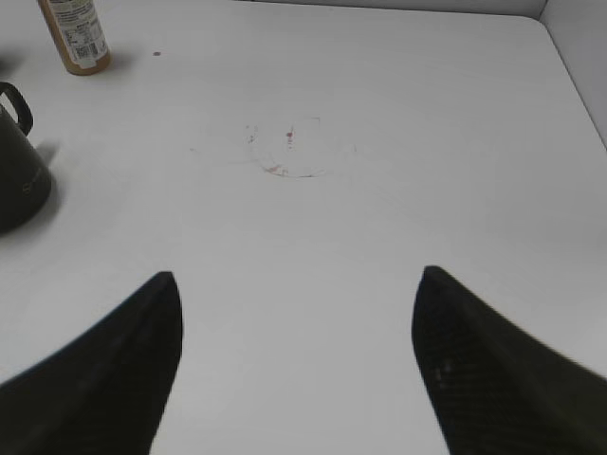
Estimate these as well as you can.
Please report the distance between the lens and point [500, 209]. Measure in inches. Roughly is fine. Number only.
Answer: 16
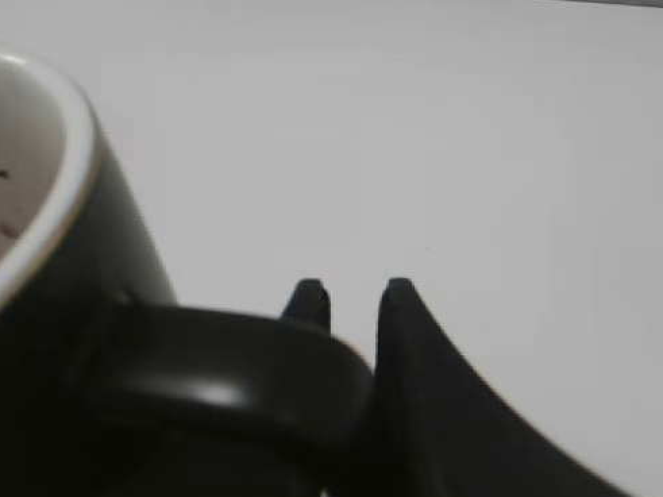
Please report the distance between the lens and point [76, 363]. Measure in inches. Roughly is fine. Number only.
Answer: 3
